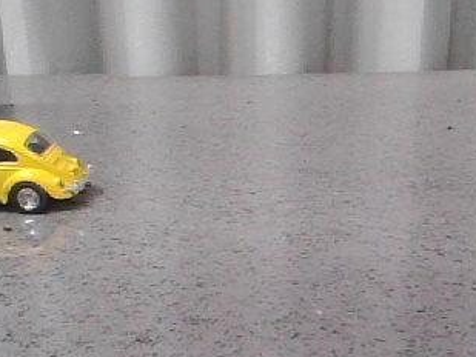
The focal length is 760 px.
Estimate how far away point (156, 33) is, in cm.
70.9
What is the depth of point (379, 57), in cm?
72.8
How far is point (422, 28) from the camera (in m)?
0.71
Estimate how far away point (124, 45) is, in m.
0.74
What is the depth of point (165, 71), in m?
0.72
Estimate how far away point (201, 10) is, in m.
0.75
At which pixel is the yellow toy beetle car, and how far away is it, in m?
(13, 162), 0.379 m
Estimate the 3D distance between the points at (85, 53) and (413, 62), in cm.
33.0
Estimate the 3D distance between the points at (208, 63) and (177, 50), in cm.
5.4
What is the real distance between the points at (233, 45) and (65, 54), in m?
0.17
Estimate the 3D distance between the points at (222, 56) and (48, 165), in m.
0.45
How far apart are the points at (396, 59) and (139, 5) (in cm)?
24.5
